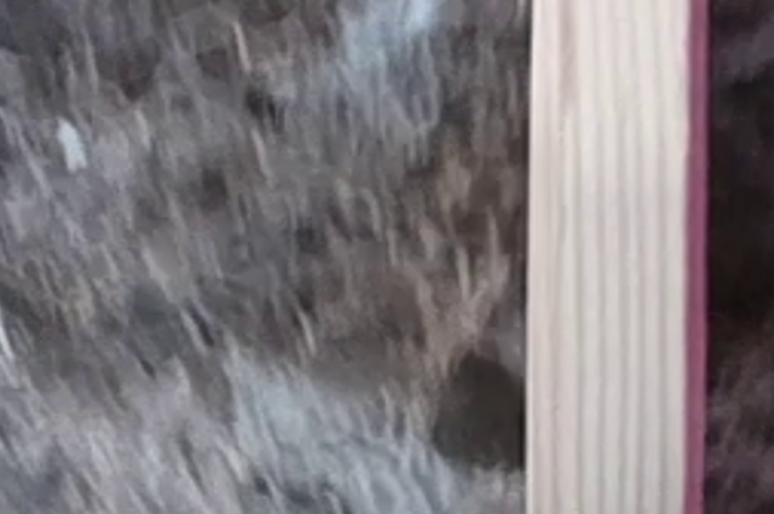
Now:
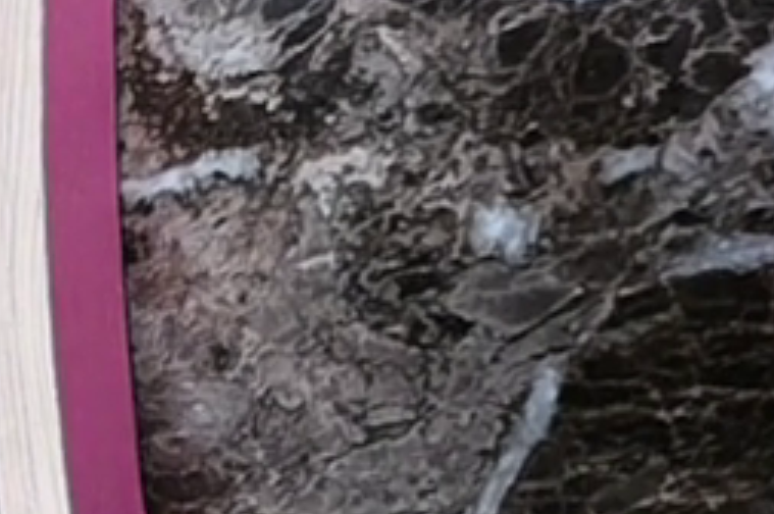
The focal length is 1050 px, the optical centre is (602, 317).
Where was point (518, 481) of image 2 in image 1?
out of view
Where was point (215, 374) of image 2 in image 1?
out of view
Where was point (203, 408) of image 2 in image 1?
out of view
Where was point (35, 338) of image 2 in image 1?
out of view
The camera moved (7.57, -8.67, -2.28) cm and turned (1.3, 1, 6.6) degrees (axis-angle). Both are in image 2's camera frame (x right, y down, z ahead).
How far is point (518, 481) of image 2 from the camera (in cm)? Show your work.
Same point in image 1: out of view, so can't triangulate
Depth by eye ≈ 14.3 cm
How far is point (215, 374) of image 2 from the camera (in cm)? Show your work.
Same point in image 1: out of view, so can't triangulate
Depth by eye ≈ 15.1 cm
